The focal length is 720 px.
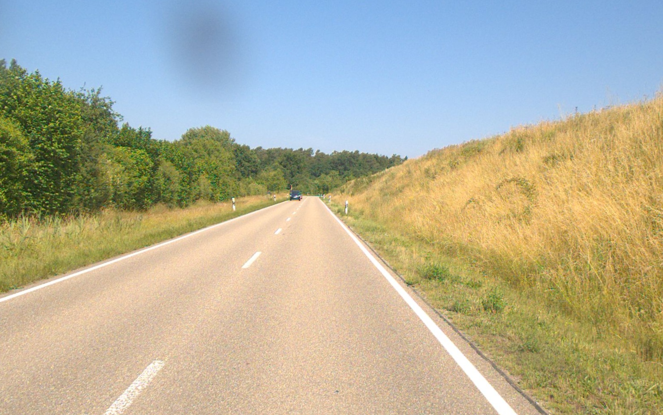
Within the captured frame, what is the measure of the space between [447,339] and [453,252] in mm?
11048

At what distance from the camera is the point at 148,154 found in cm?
5272

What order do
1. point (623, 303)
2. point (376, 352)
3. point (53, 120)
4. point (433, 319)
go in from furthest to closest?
point (53, 120) → point (623, 303) → point (433, 319) → point (376, 352)

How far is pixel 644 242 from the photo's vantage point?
1101cm

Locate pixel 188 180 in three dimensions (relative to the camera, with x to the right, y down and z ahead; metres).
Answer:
(-13.96, -2.55, 69.98)

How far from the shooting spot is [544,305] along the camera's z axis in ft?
35.3

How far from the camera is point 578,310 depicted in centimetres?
1013

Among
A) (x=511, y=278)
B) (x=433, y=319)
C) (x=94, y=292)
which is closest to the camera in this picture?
(x=433, y=319)

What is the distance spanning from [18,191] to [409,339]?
26747 millimetres

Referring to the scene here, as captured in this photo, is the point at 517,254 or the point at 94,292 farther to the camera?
the point at 517,254

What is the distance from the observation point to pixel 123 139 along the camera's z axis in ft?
175

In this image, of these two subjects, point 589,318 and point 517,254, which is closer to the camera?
point 589,318

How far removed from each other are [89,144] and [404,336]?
3469 cm

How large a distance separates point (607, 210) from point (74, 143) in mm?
27935

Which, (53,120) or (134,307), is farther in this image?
(53,120)

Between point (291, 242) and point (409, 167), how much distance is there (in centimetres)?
4708

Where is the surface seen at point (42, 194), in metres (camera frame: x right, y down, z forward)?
(-13.38, -0.57, 33.26)

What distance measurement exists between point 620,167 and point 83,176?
29726 millimetres

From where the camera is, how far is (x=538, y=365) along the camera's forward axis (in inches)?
257

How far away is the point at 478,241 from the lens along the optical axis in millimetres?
15912

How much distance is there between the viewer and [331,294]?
10758 mm

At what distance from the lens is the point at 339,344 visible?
7279 mm

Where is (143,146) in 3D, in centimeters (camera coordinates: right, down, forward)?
(-1381, -429, 5283)
